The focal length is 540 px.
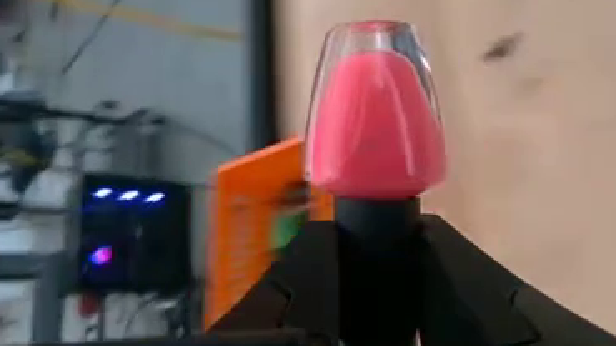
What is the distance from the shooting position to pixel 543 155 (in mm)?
233

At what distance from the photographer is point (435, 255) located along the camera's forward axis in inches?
3.37

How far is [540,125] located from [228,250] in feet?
0.67

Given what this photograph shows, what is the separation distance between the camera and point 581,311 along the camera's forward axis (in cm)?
21.5

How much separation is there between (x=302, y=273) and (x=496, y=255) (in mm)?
192

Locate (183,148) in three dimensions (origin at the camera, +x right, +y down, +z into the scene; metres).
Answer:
(-0.546, -0.109, 2.406)

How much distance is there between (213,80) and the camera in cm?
221.4

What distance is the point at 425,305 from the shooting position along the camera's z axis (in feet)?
0.29

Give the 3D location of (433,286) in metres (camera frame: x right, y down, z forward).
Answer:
(0.019, 0.017, 0.082)

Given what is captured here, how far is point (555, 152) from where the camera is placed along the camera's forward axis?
0.23 meters

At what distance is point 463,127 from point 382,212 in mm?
194

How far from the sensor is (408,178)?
8.6 cm

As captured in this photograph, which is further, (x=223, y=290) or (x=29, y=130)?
(x=29, y=130)

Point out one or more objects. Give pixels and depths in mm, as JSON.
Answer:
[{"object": "pink nail polish bottle", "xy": [373, 118], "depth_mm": 86}]

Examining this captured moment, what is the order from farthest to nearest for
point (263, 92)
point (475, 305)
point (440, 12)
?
point (263, 92) → point (440, 12) → point (475, 305)

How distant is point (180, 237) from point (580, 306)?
219.2 cm

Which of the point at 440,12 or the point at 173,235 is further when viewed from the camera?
the point at 173,235

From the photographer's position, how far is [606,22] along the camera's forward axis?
215mm
